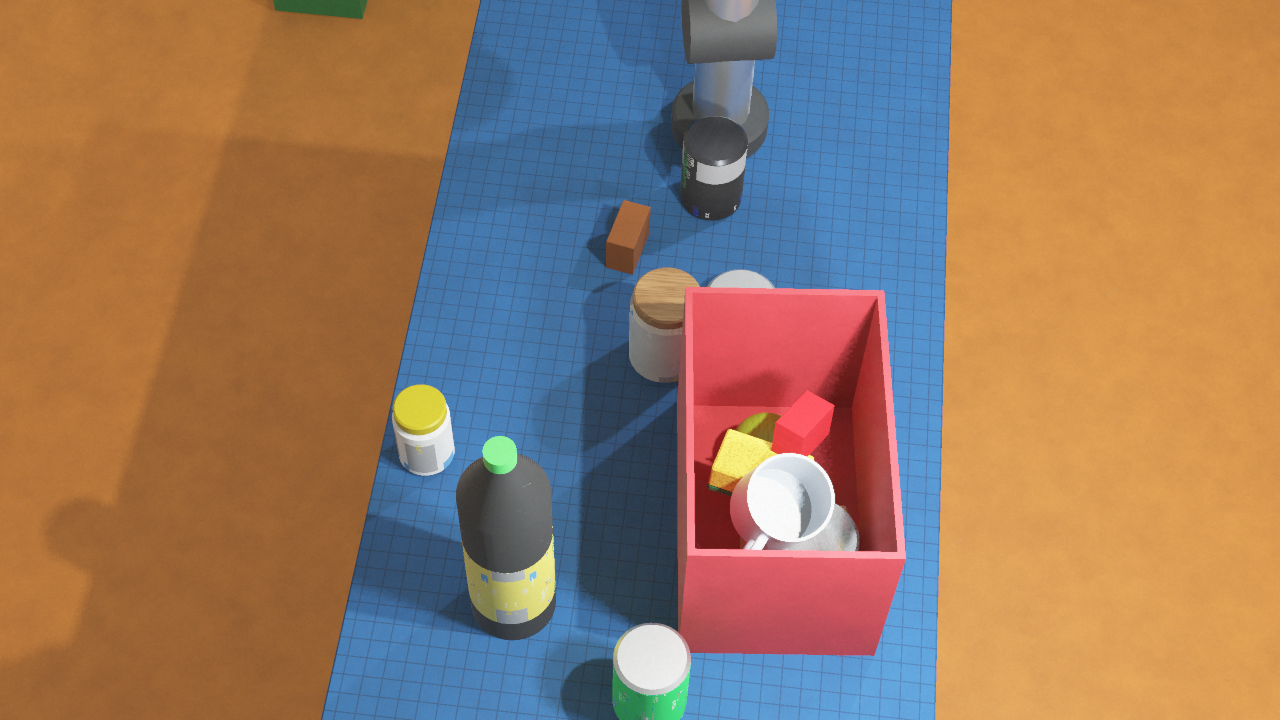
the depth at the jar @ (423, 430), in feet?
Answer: Somewhere near 6.0 ft.
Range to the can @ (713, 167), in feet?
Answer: That's 6.6 ft.
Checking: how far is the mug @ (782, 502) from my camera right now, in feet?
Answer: I'd say 5.7 ft.
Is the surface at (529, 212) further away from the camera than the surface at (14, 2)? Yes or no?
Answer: No.
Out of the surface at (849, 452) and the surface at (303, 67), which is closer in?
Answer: The surface at (849, 452) is closest.
